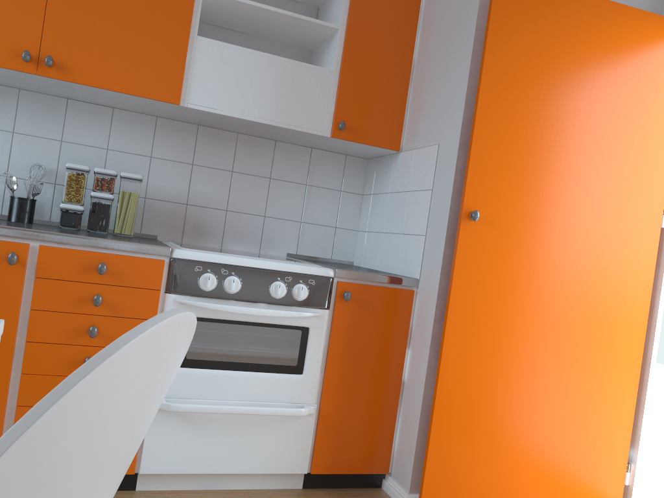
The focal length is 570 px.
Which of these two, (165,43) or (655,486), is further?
(655,486)

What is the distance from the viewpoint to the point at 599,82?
220 cm

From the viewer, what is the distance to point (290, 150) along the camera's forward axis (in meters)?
2.81

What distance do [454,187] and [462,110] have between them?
0.29 meters

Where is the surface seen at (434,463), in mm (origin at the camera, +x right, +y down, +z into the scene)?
(434, 801, 2079)

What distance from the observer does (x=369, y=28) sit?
253 centimetres

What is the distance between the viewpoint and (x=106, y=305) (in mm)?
1921

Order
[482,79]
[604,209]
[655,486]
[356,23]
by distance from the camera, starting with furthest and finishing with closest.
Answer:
[655,486]
[356,23]
[604,209]
[482,79]

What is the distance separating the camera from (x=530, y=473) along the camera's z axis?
218 cm

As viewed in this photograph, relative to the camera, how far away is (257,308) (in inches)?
80.7

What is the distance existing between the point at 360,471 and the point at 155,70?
176 centimetres

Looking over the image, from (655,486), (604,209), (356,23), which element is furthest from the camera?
(655,486)

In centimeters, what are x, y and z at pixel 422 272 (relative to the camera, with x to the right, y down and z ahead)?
(43, 12, 230)

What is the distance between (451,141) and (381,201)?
579 millimetres

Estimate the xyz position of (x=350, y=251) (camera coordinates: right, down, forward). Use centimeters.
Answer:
(18, 4, 294)

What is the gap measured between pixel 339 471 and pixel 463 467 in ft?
1.55

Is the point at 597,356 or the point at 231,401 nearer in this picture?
the point at 231,401

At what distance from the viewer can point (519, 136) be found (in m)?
2.12

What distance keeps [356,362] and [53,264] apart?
115cm

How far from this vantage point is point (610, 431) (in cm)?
226

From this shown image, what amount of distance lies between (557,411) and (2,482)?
2214 mm

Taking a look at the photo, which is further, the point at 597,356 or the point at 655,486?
the point at 655,486

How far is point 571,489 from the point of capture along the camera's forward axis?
2230 mm
